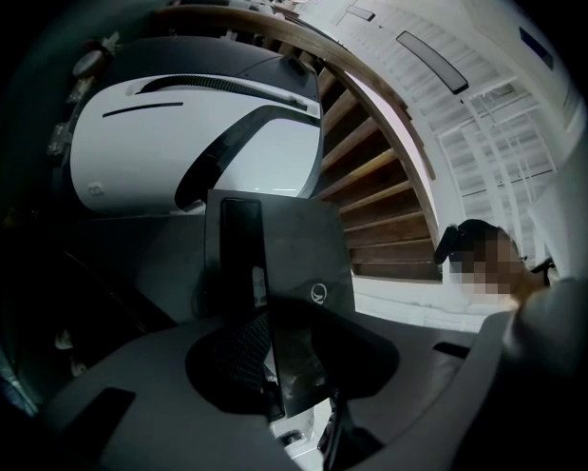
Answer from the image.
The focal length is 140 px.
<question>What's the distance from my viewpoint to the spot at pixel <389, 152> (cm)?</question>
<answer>93.4 centimetres</answer>
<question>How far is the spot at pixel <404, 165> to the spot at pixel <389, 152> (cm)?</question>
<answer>15.3 centimetres</answer>
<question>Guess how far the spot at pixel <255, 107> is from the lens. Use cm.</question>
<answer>31.8 centimetres</answer>
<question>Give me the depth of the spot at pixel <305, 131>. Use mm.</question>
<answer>414 millimetres</answer>
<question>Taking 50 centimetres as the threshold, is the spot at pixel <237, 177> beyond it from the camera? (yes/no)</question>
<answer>no</answer>
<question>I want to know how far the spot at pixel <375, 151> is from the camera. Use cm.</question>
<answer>102.3 centimetres</answer>
